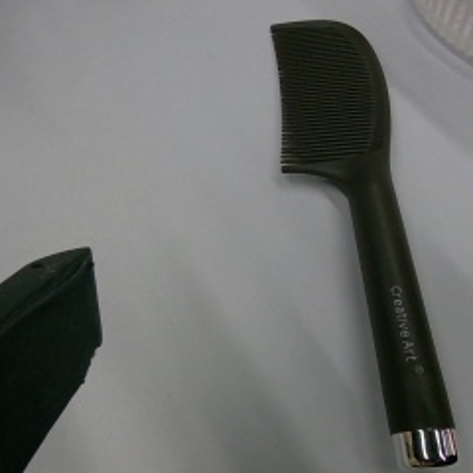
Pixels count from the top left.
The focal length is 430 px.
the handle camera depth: 12 centimetres
